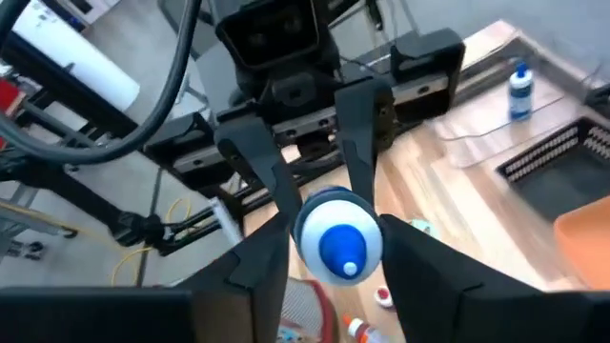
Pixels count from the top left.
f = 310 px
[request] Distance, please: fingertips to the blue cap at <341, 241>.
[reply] My estimate: 0.5 in.
